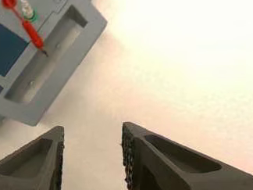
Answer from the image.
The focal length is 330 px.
Question: dist the point at (162, 99) to the point at (5, 72)?
(A) 7 in
(B) 2 in
(C) 3 in
Answer: A

Question: What's the length of the vector from the point at (125, 106) to the point at (213, 50)?
(A) 8 in
(B) 5 in
Answer: B

Question: How much distance separates the camera from the point at (166, 158)?
(A) 4 in
(B) 2 in
(C) 1 in
(D) 3 in
Answer: A

Question: What's the distance from my viewpoint to the point at (5, 72)?
(A) 3 in
(B) 2 in
(C) 6 in
(D) 11 in
Answer: D

